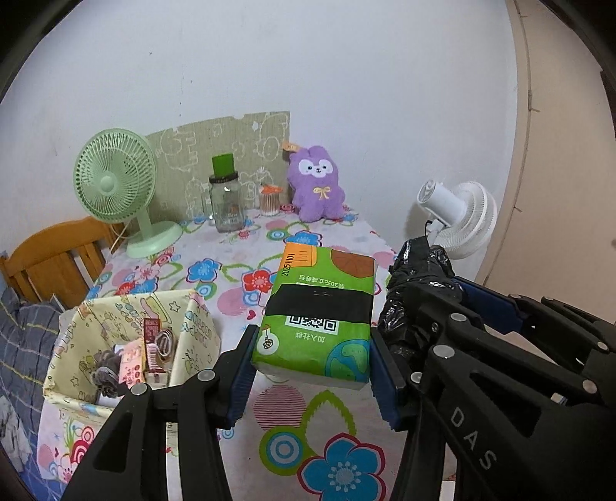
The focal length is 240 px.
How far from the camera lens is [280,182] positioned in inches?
26.48

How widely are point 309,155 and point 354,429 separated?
625 millimetres

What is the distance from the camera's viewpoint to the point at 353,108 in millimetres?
582

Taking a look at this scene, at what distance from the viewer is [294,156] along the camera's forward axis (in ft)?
1.955

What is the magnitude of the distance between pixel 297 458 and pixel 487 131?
48.30 inches

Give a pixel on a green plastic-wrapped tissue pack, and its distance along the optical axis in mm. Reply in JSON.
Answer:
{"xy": [316, 316], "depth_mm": 107}

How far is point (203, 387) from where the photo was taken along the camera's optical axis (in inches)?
2.65

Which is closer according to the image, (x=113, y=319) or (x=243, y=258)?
(x=113, y=319)

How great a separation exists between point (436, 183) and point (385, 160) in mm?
186

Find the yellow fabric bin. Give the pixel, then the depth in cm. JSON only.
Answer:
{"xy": [185, 339], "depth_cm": 18.9}

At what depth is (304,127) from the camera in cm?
59.0

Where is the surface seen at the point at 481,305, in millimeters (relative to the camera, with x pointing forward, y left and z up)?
(108, -97, -20)

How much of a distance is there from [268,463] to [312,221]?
529mm

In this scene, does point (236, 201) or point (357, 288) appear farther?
point (236, 201)

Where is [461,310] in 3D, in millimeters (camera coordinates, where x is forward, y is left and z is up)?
(87, -66, -18)

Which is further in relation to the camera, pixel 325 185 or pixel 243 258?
pixel 325 185

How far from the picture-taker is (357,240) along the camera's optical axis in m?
0.522

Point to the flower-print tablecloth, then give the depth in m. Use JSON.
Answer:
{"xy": [239, 269], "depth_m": 0.437}

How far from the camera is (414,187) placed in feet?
2.578

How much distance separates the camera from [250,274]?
425 millimetres
